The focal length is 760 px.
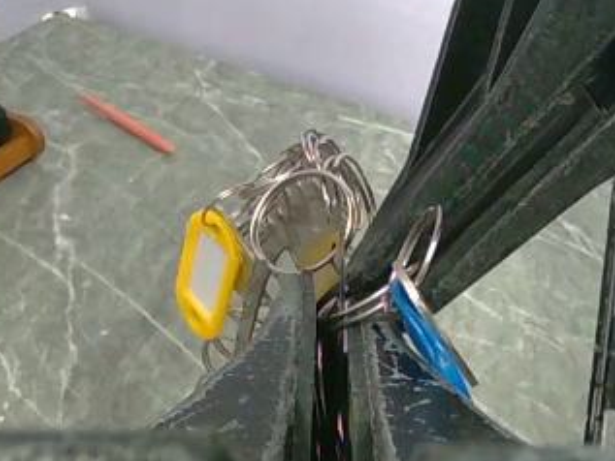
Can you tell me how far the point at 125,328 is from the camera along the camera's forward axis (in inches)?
22.36

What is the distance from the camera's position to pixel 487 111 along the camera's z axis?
4.47 inches

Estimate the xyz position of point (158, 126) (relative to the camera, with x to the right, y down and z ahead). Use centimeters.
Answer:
(-15.3, -10.7, 78.9)

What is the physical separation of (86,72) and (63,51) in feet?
0.197

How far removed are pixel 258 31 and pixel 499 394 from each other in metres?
0.565

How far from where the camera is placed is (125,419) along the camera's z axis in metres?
0.507

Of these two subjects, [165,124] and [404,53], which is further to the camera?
[404,53]

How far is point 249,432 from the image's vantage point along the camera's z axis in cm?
8.0

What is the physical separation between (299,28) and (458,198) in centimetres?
83.2

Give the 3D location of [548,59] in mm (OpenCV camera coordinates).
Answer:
(35, -25, 109)

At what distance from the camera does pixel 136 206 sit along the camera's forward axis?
2.241ft

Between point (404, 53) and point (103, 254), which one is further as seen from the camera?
point (404, 53)

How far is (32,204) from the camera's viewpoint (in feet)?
2.188

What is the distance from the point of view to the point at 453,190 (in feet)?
0.388

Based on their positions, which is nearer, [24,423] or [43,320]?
[24,423]

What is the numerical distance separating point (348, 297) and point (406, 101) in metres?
0.807

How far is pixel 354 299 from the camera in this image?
0.435 feet

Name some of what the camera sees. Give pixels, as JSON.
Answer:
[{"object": "silvery keyring", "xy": [307, 190]}]
